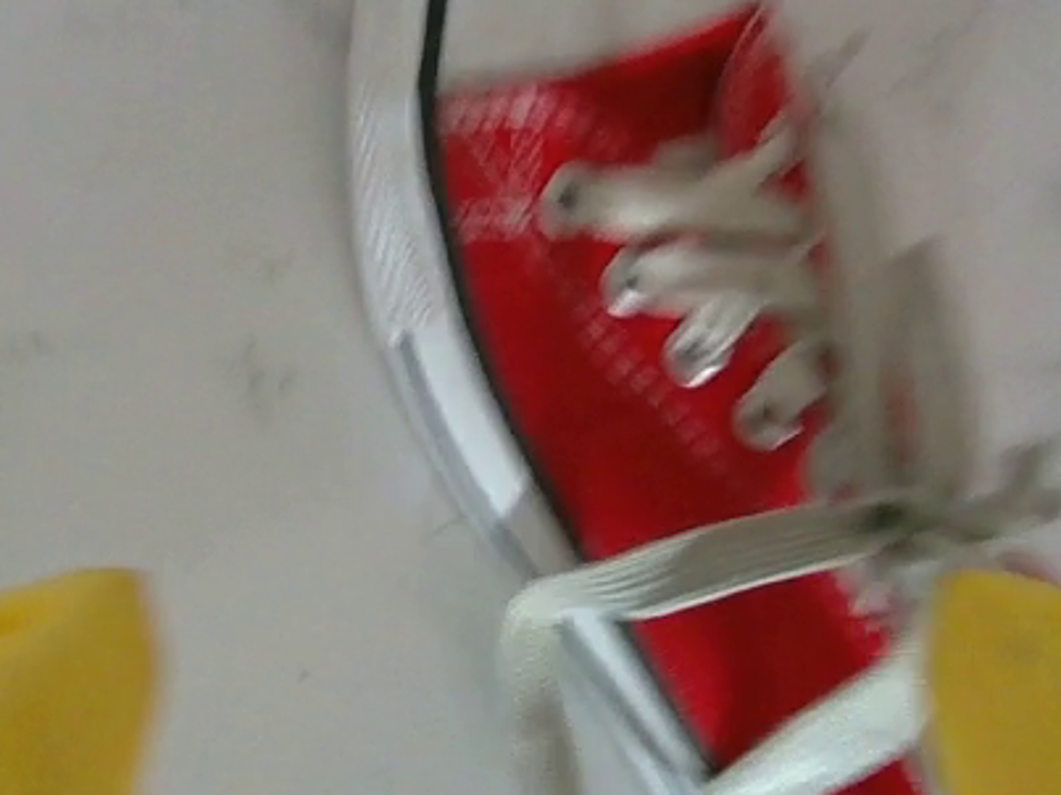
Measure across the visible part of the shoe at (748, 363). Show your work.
True span ≈ 8.9 cm
Endpoints: (438, 466), (946, 298)
Apparent span = √((946 - 438)² + (466 - 298)²) = 535 px
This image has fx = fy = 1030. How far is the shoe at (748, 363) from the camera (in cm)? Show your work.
Depth = focal length · true span / apparent span = 1030 · 8.9 / 535 = 17.1 cm
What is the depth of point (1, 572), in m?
0.15
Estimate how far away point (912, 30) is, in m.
0.27
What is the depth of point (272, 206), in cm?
17.8
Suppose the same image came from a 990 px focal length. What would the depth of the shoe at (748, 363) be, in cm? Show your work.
Depth = focal length · true span / apparent span = 990 · 8.9 / 535 = 16.5 cm
